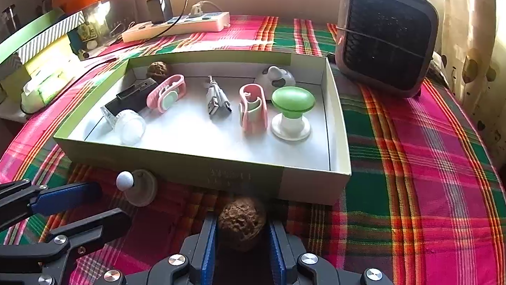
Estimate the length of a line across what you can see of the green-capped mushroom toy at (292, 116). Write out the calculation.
Real size: about 4.2 cm
Edge pixels: (292, 140), (294, 86)
Apparent size = sqrt((294 - 292)^2 + (140 - 86)^2) = 54 px
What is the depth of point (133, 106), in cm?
20.1
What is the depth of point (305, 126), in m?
0.17
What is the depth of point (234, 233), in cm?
10.3
